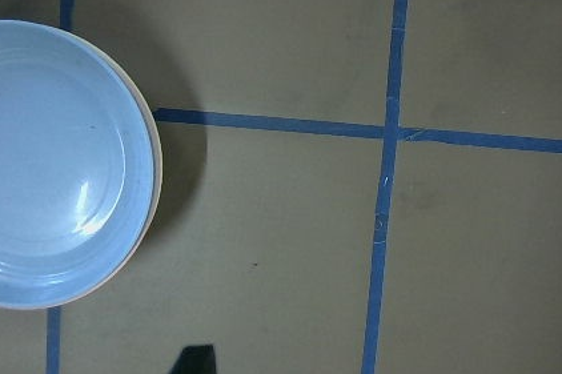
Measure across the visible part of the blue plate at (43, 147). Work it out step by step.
Actual size ~ 19.8 cm
Opposite edges: (43, 27), (43, 306)
Apparent size = 306 - 27 = 279 px
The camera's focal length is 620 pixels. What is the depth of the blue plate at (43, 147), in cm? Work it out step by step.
Distance from the camera = focal length * actual size / apparent size = 620 * 19.8 / 279 = 44.0 cm
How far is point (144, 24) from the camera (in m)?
0.46
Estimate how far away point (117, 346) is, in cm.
48.3
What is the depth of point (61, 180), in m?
0.46
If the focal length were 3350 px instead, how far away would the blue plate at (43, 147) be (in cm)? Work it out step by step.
Distance from the camera = focal length * actual size / apparent size = 3350 * 19.8 / 279 = 237.7 cm
